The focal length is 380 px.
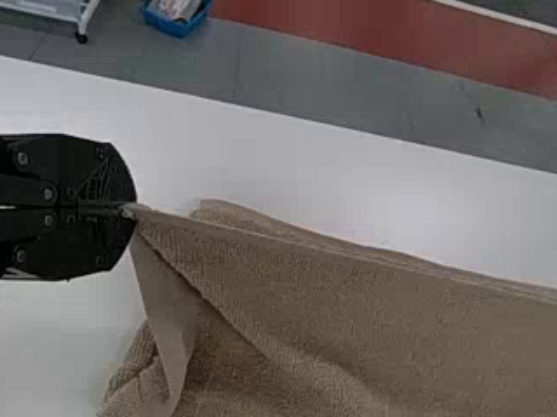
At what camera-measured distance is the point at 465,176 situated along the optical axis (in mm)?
405

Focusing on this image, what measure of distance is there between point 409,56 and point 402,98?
41.6cm

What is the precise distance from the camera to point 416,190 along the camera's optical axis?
377mm

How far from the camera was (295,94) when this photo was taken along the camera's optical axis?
1666mm

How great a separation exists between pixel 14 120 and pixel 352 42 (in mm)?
2013

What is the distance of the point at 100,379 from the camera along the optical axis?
0.228m

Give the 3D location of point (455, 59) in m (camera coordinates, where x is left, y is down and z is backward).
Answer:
(-1.019, -0.861, -2.203)

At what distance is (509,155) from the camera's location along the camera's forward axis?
1.805 metres

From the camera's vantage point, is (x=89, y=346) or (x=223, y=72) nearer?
(x=89, y=346)

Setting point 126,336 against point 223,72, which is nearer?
point 126,336

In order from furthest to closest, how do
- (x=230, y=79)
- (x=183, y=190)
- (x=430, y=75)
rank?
(x=430, y=75), (x=230, y=79), (x=183, y=190)

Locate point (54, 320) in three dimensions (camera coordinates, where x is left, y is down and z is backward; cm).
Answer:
(14.5, 7.3, -23.7)

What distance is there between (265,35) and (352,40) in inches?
19.78

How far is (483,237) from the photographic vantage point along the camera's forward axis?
0.364 metres

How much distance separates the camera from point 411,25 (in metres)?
2.324

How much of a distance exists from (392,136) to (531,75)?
4.348ft

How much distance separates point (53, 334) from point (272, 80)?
1.596m

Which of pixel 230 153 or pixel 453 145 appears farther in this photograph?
pixel 453 145

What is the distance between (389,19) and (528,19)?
130.4 cm

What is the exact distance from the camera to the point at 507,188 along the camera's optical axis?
410mm

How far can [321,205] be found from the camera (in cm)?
33.8

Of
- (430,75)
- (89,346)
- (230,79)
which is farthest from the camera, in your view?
(430,75)

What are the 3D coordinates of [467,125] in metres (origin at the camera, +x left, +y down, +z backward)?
(-0.914, -0.402, -1.854)
